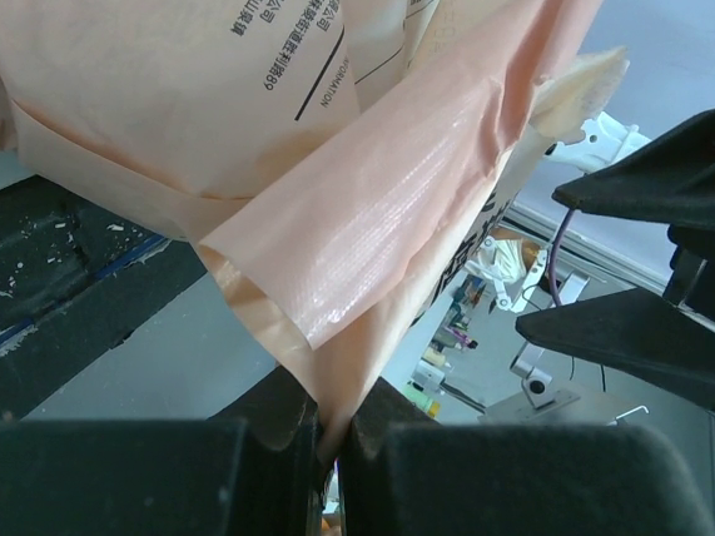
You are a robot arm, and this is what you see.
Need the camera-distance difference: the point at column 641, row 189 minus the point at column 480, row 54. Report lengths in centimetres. 8.3 centimetres
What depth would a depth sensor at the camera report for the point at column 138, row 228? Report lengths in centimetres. 24.3 centimetres
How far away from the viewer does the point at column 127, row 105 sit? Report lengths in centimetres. 10.9 centimetres
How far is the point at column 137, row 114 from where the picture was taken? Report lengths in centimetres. 11.0 centimetres
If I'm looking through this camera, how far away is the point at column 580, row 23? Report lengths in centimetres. 10.3 centimetres
